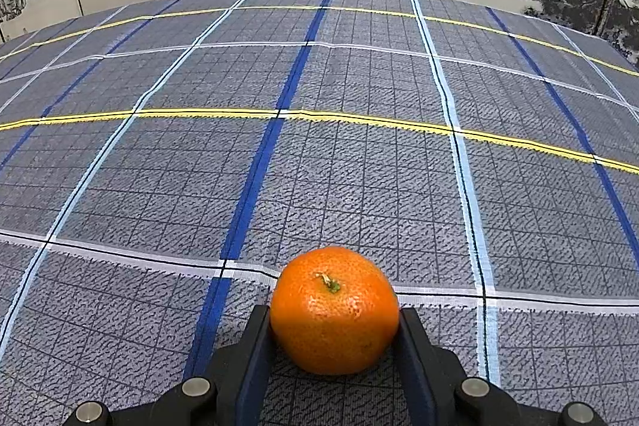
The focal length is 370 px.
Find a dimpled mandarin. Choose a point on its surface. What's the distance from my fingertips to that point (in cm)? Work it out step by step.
Where the fingertips would meet: pixel (335, 325), depth: about 12.9 cm
Dimpled mandarin: pixel (333, 310), depth: about 9.9 cm
Ahead = object depth - fingertip depth = 9.9 - 12.9 = -3.0 cm
Right of the fingertips: about -0.1 cm
Down from the fingertips: about -1.3 cm
Distance = sqrt(ahead^2 + right^2 + down^2) = sqrt((-3.0)^2 + (-0.1)^2 + (-1.3)^2) = 3.3 cm
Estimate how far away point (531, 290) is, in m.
0.135
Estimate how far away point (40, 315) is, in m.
0.121
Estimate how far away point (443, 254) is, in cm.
14.7
